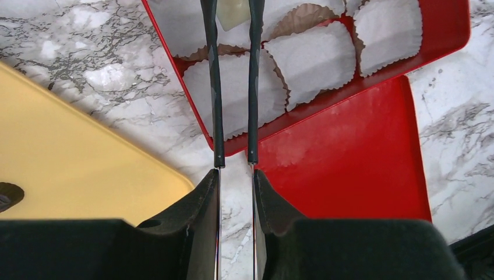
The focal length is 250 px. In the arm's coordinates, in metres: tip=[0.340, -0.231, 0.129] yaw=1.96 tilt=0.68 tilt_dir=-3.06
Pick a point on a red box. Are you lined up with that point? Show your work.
Red box: pixel (443, 35)
Where the gripper would land, going straight down: (214, 137)
Offset right in the picture ≈ 0.216 m
Offset up in the picture ≈ 0.100 m
Picture right, in the arm's axes = (cos(yaw), sin(yaw)) = (cos(1.96), sin(1.96)) = (-0.379, 0.925)
Picture up, in the arm's axes = (-sin(yaw), cos(yaw)) = (-0.925, -0.379)
Move = offset right × picture right + offset up × picture up = 0.216 × (-0.379, 0.925) + 0.100 × (-0.925, -0.379) = (-0.174, 0.162) m
Target = tip + move = (0.340, -0.231) + (-0.174, 0.162) = (0.166, -0.069) m
Distance to move = √((-0.174)² + 0.162²) = 0.238 m
Lined up (within 0.02 m)? 0.238 ≥ 0.02, so no
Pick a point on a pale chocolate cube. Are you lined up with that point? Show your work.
Pale chocolate cube: pixel (232, 13)
Where the gripper would land, going straight down: (214, 137)
Offset right in the picture ≈ 0.016 m
Offset up in the picture ≈ 0.112 m
Picture right, in the arm's axes = (cos(yaw), sin(yaw)) = (cos(1.96), sin(1.96)) = (-0.379, 0.925)
Picture up, in the arm's axes = (-sin(yaw), cos(yaw)) = (-0.925, -0.379)
Move = offset right × picture right + offset up × picture up = 0.016 × (-0.379, 0.925) + 0.112 × (-0.925, -0.379) = (-0.110, -0.028) m
Target = tip + move = (0.340, -0.231) + (-0.110, -0.028) = (0.230, -0.259) m
Distance to move = √((-0.110)² + (-0.028)²) = 0.114 m
Lined up (within 0.02 m)? 0.114 ≥ 0.02, so no
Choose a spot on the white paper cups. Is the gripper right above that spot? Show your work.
White paper cups: pixel (314, 58)
Where the gripper would land, going straight down: (214, 137)
Offset right in the picture ≈ 0.101 m
Offset up in the picture ≈ 0.078 m
Picture right, in the arm's axes = (cos(yaw), sin(yaw)) = (cos(1.96), sin(1.96)) = (-0.379, 0.925)
Picture up, in the arm's axes = (-sin(yaw), cos(yaw)) = (-0.925, -0.379)
Move = offset right × picture right + offset up × picture up = 0.101 × (-0.379, 0.925) + 0.078 × (-0.925, -0.379) = (-0.110, 0.064) m
Target = tip + move = (0.340, -0.231) + (-0.110, 0.064) = (0.230, -0.167) m
Distance to move = √((-0.110)² + 0.064²) = 0.127 m
Lined up (within 0.02 m)? 0.127 ≥ 0.02, so no
